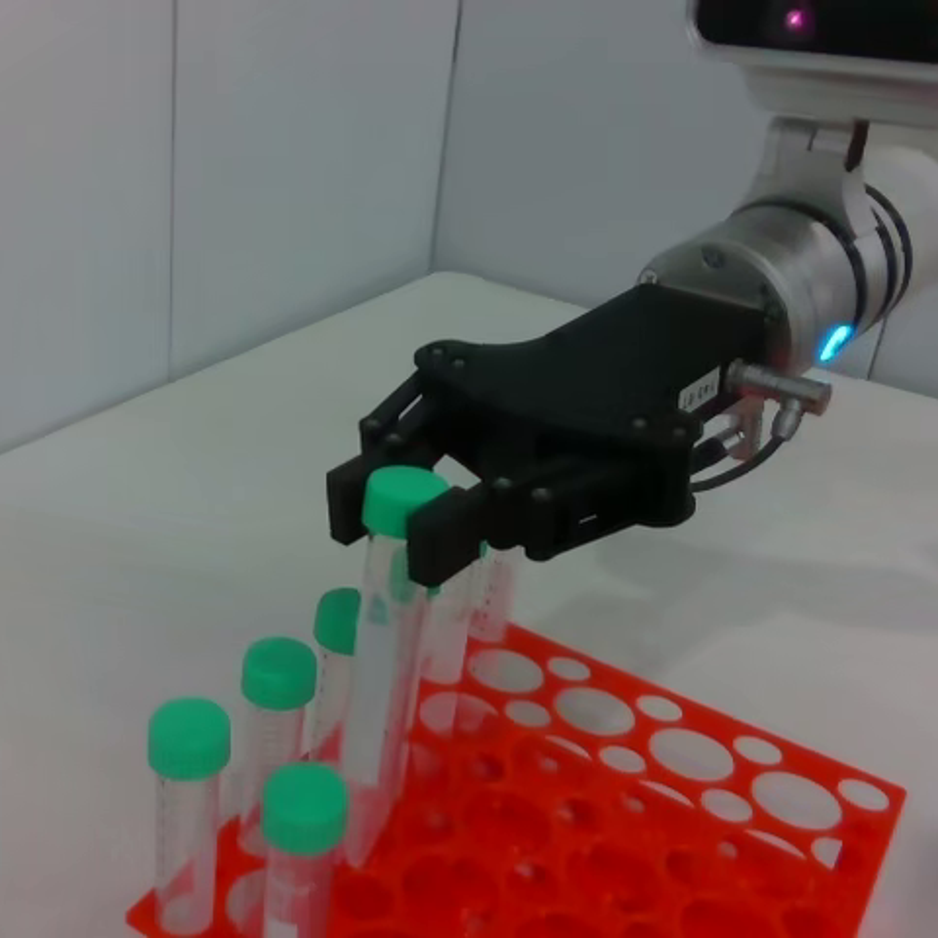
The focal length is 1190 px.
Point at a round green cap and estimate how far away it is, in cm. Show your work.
Pixel: (303, 796)
Edge pixels: (304, 765), (304, 854)
Apparent span = 854 - 765 = 89 px
Real span: about 2.1 cm
Distance = focal length * real span / apparent span = 1190 * 2.1 / 89 = 28.1 cm
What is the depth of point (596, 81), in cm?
95.1
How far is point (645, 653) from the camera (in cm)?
56.4
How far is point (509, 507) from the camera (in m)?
0.30
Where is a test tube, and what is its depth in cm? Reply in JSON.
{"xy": [190, 731], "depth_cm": 30.2}
